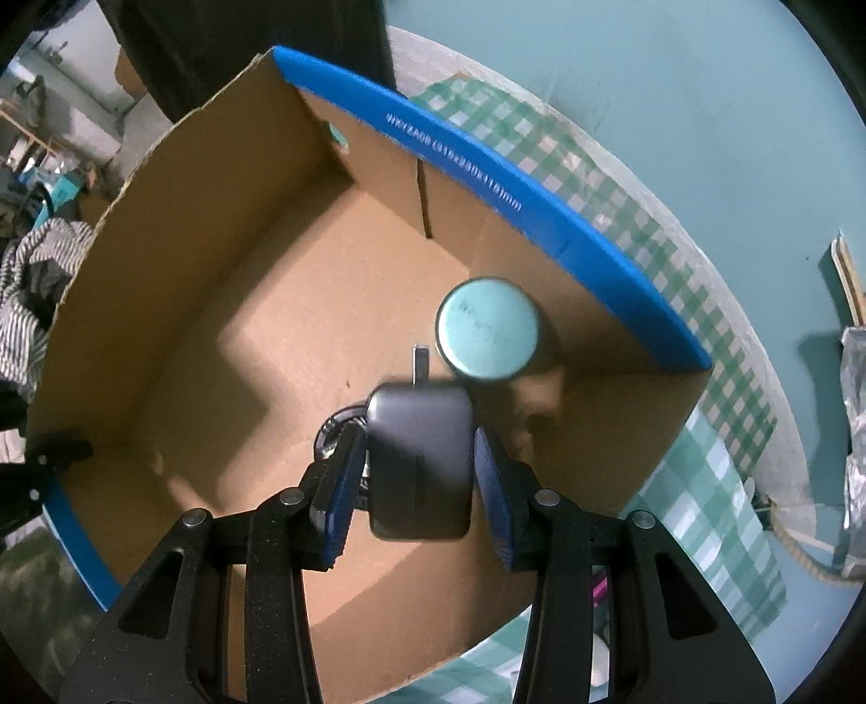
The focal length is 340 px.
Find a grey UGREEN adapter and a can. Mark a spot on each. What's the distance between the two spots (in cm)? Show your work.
Grey UGREEN adapter: pixel (420, 461), depth ~ 12.2 cm
Can: pixel (487, 328), depth ~ 12.4 cm
Difference in the image plane ~ 5.6 cm
Depth difference = 12.4 - 12.2 = 0.2 cm
Total distance = sqrt(difference in the image plane**2 + depth difference**2) = sqrt(5.6**2 + 0.2**2) = 5.6 cm
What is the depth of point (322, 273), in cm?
19.9
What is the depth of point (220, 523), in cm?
6.6
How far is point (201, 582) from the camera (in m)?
0.04
